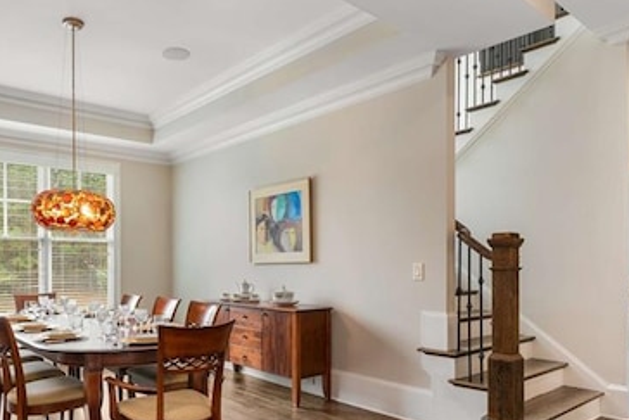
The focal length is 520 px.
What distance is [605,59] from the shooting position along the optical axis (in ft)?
14.2

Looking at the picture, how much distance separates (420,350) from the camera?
3845 mm

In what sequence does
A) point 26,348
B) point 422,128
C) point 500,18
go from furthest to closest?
point 422,128 → point 500,18 → point 26,348

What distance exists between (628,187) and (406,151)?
160 centimetres

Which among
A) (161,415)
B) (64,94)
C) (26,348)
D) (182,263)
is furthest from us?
(182,263)

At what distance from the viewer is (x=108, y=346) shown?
2.70 meters

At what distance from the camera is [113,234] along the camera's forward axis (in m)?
6.25

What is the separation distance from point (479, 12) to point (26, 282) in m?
5.11

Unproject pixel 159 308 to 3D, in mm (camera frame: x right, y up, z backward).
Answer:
(-1375, -876, -4439)

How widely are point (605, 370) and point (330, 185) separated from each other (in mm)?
2615

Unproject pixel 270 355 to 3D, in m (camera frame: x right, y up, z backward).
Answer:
(-0.39, -1.28, -4.45)

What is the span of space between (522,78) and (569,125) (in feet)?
2.05

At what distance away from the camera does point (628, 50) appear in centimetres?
423

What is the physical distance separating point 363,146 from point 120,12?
6.96ft

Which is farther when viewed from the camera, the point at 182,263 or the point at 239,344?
the point at 182,263

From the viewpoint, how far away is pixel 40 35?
3.93 metres

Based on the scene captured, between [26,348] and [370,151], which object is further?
[370,151]

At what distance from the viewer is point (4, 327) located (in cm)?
262

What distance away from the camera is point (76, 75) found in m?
4.74

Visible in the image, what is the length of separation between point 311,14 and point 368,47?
0.47 metres

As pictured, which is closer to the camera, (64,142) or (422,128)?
(422,128)

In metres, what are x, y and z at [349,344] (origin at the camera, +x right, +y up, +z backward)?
(0.30, -1.17, -4.46)

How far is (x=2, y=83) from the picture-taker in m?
4.94
